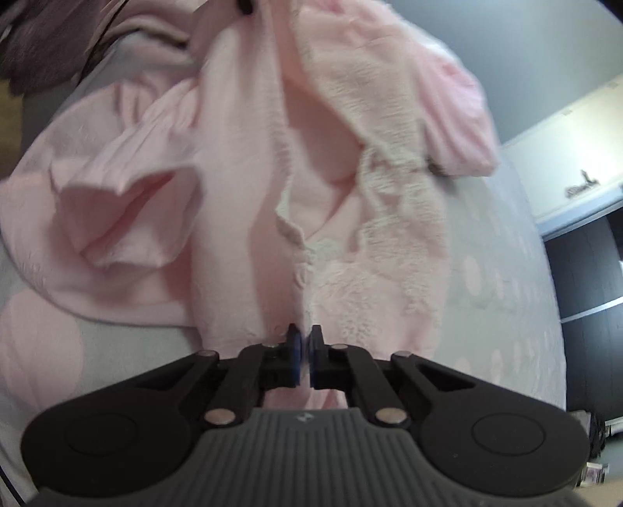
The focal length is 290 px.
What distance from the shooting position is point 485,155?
38.5cm

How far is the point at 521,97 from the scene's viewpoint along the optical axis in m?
1.531

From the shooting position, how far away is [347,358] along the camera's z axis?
90 millimetres

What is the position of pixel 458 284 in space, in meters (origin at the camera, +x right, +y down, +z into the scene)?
(0.233, 0.034, 0.411)

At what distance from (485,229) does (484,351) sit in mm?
299

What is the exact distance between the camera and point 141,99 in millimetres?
195

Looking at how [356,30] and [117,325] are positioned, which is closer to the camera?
[117,325]

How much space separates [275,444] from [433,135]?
1.407 ft

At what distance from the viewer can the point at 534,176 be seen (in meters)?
1.832

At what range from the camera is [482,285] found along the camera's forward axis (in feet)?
1.550

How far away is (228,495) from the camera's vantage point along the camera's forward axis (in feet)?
0.113

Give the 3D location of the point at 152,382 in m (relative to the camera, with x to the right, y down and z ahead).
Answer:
(-0.044, 0.034, 0.069)

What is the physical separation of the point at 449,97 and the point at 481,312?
1.166ft

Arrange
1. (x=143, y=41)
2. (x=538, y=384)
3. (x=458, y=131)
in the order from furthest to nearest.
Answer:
(x=538, y=384), (x=458, y=131), (x=143, y=41)

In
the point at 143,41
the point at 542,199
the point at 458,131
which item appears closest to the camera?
the point at 143,41

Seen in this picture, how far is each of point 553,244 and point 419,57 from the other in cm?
224.9

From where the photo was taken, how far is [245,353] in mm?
91

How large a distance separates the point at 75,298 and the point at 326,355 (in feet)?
0.518

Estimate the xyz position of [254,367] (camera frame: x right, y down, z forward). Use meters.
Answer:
(-0.016, 0.031, 0.081)

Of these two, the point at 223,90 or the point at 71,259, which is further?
the point at 223,90

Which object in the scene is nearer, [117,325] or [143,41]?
[117,325]

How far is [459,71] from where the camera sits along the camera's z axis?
318mm

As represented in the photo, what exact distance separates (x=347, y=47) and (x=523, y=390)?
0.742m
